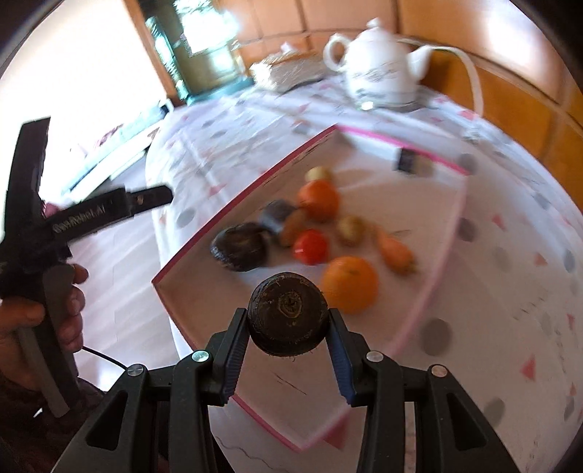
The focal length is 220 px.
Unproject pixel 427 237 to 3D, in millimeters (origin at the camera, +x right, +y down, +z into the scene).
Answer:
(130, -15, 179)

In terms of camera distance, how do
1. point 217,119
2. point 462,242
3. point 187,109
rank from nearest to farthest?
point 462,242 < point 217,119 < point 187,109

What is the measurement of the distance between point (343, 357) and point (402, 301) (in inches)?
4.06

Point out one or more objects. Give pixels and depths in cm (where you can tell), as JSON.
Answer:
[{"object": "pink-rimmed box lid", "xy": [207, 229], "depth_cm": 20.6}, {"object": "tomato", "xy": [310, 245], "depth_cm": 17.4}, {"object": "carrot", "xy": [395, 251], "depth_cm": 16.1}, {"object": "dark round fruit", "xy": [288, 314], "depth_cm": 10.5}, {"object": "white floral kettle", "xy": [379, 69]}]

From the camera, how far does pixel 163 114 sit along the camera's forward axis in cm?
156.8

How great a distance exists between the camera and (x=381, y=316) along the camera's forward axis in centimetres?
15.3

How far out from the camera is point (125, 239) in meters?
1.15

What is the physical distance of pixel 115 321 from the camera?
2.758 feet

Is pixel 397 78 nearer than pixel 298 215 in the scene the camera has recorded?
No

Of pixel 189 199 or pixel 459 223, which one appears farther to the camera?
pixel 189 199

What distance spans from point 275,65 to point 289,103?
0.488 ft

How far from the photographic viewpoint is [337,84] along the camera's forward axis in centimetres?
44.3

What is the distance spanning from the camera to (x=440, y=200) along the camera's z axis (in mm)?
196

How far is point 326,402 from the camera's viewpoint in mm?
129

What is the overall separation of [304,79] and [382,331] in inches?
24.80

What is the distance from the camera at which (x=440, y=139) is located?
22.6 cm

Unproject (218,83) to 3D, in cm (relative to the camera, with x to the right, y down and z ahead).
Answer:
(-124.1, -312.6, 309.6)

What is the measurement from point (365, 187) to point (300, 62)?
1.584 ft
